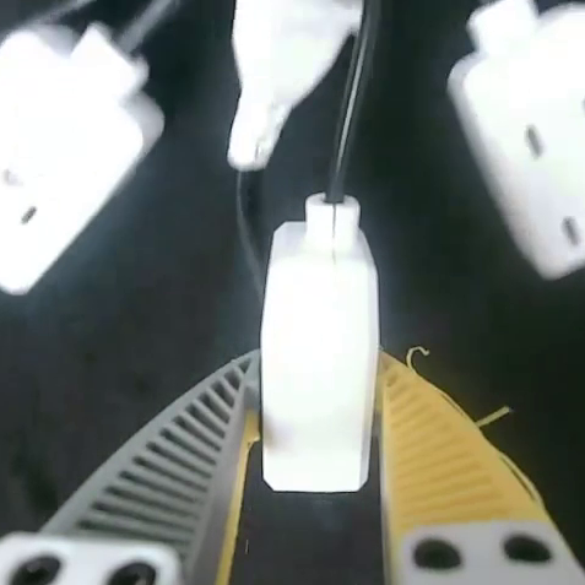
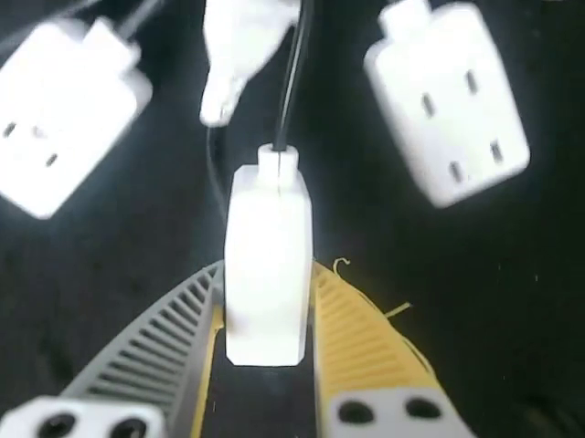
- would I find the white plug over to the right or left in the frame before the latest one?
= right
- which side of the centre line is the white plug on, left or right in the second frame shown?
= right
